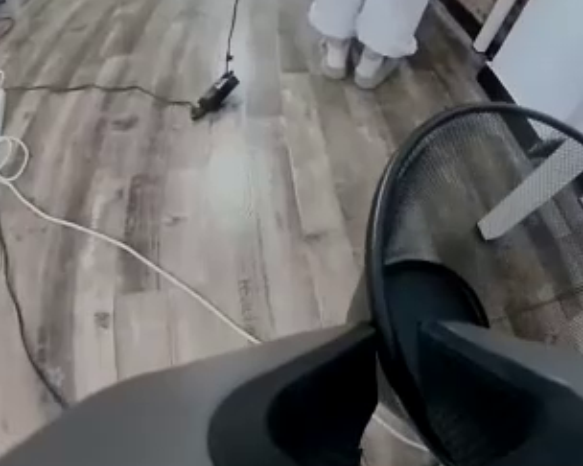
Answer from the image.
(1) Work out how far pixel (434, 20) is from the camera's viewpoint. [cm] Answer in JSON.
Solution: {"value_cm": 111.8}
(2) Pixel (388, 35) or pixel (284, 27): which one is farther away from the camera? Answer in JSON.
Solution: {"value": "pixel (284, 27)"}
(3) How far from the camera would you say pixel (125, 169) is, in cm? Answer in JSON.
Solution: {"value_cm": 70.0}
